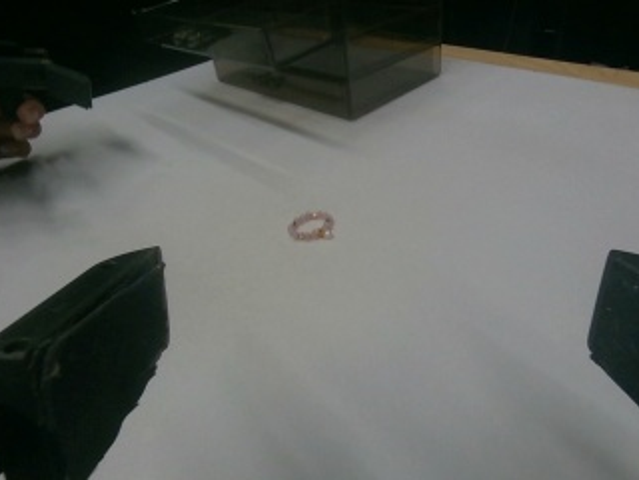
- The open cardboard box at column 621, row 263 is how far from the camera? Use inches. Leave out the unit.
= no open cardboard box in this image
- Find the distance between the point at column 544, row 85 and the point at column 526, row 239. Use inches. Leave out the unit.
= 9.2
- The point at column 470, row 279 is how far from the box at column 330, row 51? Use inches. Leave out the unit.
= 9.2
